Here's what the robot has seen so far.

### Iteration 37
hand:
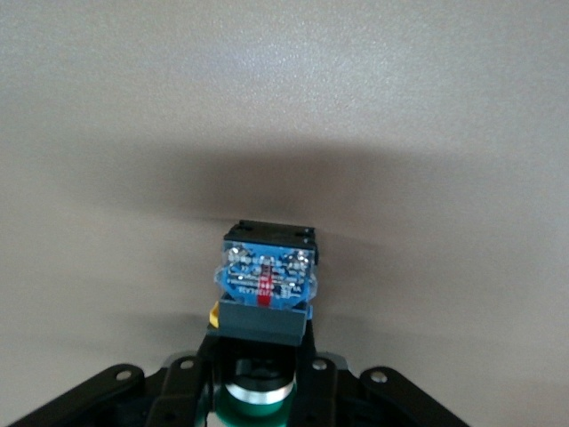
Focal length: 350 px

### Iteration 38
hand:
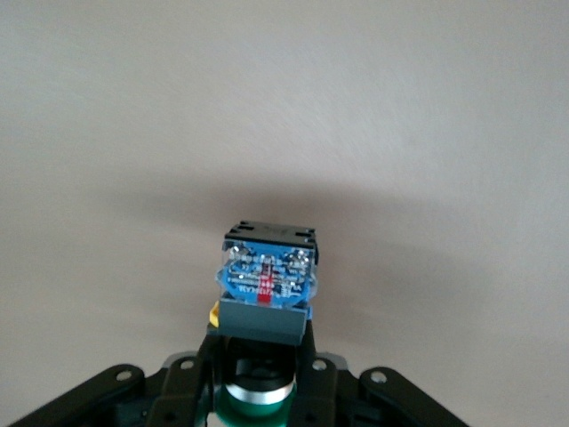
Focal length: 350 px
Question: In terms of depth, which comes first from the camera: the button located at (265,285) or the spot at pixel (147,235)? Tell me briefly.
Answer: The button located at (265,285), by the look of it.

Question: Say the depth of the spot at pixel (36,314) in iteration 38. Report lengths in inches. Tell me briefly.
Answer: 9.6 inches, roughly.

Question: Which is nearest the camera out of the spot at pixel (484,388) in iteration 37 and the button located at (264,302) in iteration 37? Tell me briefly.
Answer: The button located at (264,302) in iteration 37 sits closer.

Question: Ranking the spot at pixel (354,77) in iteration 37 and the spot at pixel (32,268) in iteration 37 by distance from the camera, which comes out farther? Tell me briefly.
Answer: Farther: the spot at pixel (32,268) in iteration 37

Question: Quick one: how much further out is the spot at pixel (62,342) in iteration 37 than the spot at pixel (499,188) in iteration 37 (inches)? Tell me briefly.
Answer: Roughly 1.3 inches.

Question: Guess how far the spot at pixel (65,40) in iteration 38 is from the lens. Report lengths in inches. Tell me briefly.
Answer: Maybe 8.4 inches.

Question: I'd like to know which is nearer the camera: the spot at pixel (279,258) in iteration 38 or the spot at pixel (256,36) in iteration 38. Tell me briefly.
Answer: The spot at pixel (279,258) in iteration 38 is nearer.

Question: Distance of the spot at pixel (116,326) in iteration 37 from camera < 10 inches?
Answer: yes

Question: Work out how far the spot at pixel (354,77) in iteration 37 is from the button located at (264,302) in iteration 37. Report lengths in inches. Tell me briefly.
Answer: It comes to 3.6 inches.

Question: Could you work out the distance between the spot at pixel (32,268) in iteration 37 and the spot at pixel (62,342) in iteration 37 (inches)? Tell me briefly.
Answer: 1.6 inches or so.

